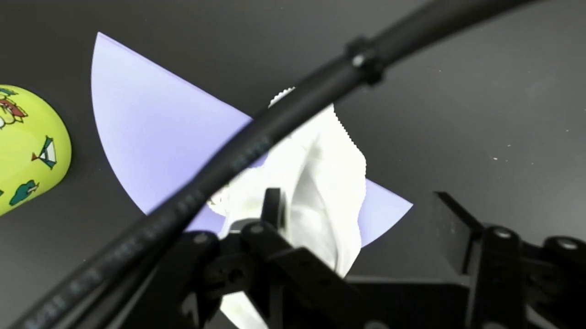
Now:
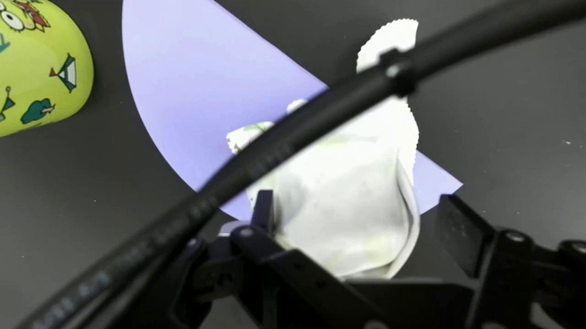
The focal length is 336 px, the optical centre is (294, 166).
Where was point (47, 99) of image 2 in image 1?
[32, 180]
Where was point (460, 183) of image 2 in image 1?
[411, 204]
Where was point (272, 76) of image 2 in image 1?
[232, 132]
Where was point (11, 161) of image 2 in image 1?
[0, 233]
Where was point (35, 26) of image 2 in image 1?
[15, 119]
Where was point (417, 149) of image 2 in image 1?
[367, 178]
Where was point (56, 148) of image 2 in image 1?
[43, 217]
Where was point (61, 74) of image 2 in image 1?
[42, 155]
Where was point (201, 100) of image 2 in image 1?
[172, 158]
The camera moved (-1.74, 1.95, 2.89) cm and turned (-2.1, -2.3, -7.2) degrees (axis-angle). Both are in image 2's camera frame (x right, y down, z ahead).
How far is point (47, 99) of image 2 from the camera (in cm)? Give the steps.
Match in image 1: (32, 180)
Lens distortion: small
With the camera's turn undone = (32, 180) rotated by (2.1, 2.3, 7.2) degrees = (54, 136)
Shift in y = 136 − 99 = 37 px
Pixels from centre = 136 − 166 = -30 px
Depth = (focal length × move down − pixels from centre × move ahead) ÷ shift = (336 × 1.95 − (-30) × 2.89) ÷ 37 = (655.2 − (-86.7)) ÷ 37 = 741.9 ÷ 37 = 20.1 cm
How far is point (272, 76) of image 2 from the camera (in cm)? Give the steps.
Match in image 1: (232, 132)
Lens distortion: small
With the camera's turn undone = (232, 132) rotated by (2.1, 2.3, 7.2) degrees = (251, 113)
Shift in y = 113 − 76 = 37 px
Pixels from centre = 113 − 166 = -53 px
Depth = (focal length × move down − pixels from centre × move ahead) ÷ shift = (336 × 1.95 − (-53) × 2.89) ÷ 37 = (655.2 − (-153.17)) ÷ 37 = 808.37 ÷ 37 = 21.8 cm
